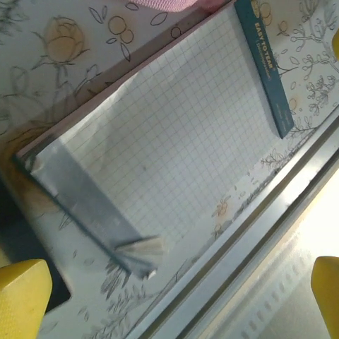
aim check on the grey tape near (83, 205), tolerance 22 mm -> no
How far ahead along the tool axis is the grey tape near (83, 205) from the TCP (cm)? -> 3.5
